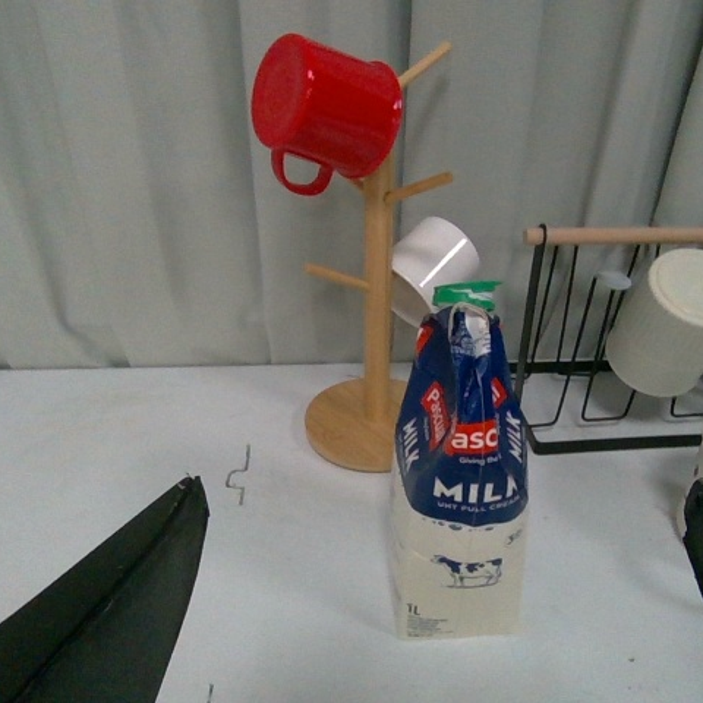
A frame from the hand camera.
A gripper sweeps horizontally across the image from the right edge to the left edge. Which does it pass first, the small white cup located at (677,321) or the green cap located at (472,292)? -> the small white cup
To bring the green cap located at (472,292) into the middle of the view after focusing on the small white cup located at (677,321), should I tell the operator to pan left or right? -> left
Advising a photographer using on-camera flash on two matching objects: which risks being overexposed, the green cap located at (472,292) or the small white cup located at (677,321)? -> the green cap
